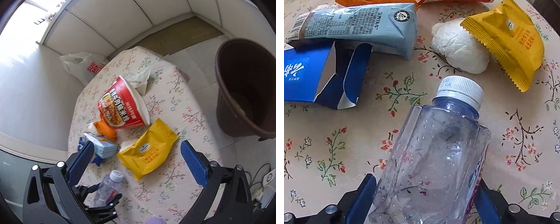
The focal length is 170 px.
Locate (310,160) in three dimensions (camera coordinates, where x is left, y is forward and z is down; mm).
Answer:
(107, 127, 42)

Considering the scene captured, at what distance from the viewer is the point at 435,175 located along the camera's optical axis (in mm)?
81

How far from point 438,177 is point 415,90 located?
81 millimetres

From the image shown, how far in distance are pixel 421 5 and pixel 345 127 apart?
0.535 feet

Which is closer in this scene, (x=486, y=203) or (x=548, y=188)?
(x=486, y=203)

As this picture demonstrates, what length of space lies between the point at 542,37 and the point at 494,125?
154 millimetres

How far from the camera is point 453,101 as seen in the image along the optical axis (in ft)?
0.312

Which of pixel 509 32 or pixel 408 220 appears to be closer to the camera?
pixel 408 220

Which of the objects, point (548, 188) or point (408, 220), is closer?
point (408, 220)

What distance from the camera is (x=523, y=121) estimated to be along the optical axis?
133mm

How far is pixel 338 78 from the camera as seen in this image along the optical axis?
0.386 ft

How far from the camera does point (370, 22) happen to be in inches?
4.05

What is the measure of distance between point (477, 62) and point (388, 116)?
0.085m

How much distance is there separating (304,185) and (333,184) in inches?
1.48

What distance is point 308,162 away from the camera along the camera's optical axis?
126 mm

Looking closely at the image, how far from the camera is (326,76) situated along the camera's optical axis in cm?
10.9

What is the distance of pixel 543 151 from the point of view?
0.125 metres

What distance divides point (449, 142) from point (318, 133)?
12.2 centimetres

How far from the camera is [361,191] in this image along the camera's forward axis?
0.084 meters

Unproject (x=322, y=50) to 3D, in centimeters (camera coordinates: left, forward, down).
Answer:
(8.0, 11.2, -5.4)

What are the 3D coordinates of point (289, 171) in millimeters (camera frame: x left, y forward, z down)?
(141, 123, 56)
